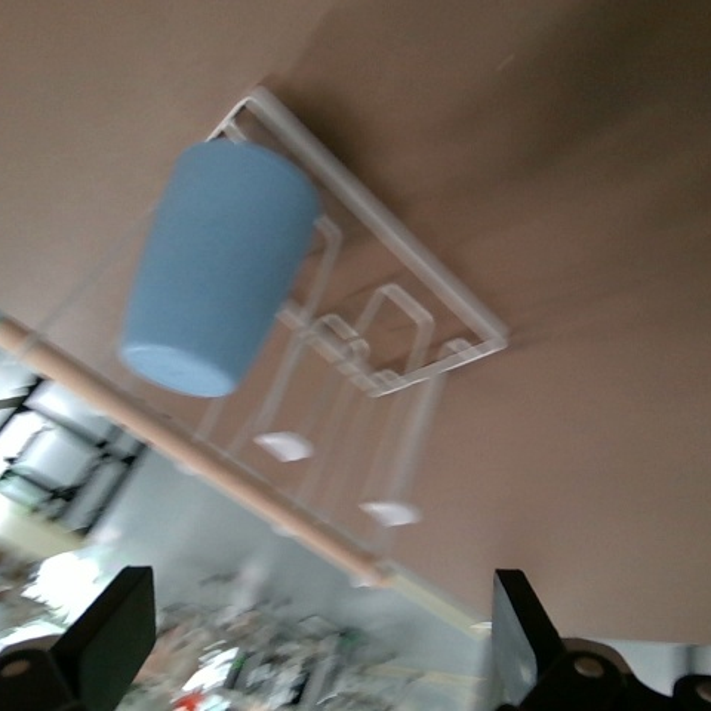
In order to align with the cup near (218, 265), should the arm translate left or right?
left
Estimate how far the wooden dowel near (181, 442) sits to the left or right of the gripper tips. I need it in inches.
3.2 inches to the left
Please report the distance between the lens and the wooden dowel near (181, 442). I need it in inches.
11.4 inches
